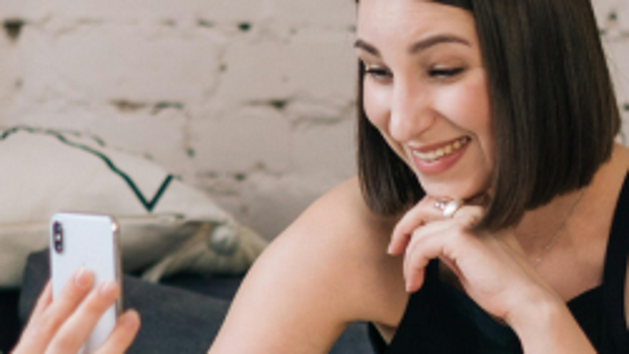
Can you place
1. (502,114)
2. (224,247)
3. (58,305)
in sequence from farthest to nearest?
(224,247) > (502,114) > (58,305)

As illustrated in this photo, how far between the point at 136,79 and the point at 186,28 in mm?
123

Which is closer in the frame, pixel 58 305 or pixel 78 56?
pixel 58 305

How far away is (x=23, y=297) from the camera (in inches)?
60.5

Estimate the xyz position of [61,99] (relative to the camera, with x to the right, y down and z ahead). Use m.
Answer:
(-0.43, -0.13, 1.94)

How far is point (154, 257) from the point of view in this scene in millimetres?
1645

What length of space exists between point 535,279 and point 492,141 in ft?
0.44

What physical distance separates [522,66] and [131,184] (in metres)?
0.78

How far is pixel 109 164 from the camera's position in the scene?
1.64 metres

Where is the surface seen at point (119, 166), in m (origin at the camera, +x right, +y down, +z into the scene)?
(-0.28, -0.01, 1.65)

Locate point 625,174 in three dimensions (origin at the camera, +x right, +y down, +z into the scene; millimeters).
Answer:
(318, -3, 1136)

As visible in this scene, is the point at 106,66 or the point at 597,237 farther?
the point at 106,66

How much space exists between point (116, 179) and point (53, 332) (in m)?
0.82

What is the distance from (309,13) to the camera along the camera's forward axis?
1830 millimetres

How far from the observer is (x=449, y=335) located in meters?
1.10

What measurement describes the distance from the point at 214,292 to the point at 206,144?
0.34 m

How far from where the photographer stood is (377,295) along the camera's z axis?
1.15 meters

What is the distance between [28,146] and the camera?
1659 millimetres

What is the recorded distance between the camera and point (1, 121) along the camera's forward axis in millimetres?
1967

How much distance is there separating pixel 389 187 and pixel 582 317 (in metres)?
0.23

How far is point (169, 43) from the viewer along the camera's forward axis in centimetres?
189

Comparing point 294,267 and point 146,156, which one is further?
point 146,156

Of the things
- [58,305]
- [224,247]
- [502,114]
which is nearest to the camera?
[58,305]
